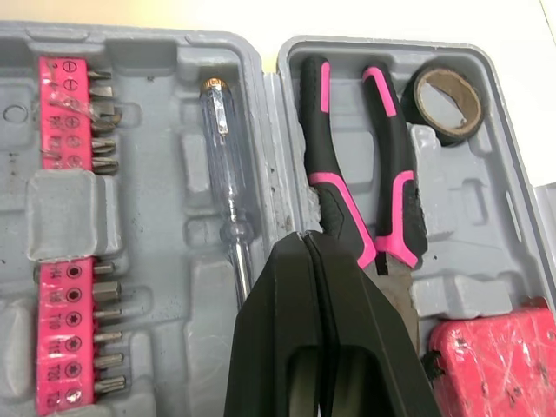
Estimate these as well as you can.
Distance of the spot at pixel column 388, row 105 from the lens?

15.5 centimetres

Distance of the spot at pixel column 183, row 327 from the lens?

11.8 centimetres

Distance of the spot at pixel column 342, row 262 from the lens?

7.5 centimetres

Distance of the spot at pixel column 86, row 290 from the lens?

11.2 centimetres

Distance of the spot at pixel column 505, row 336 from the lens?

14.2 centimetres

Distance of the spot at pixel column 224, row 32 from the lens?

14.1 centimetres

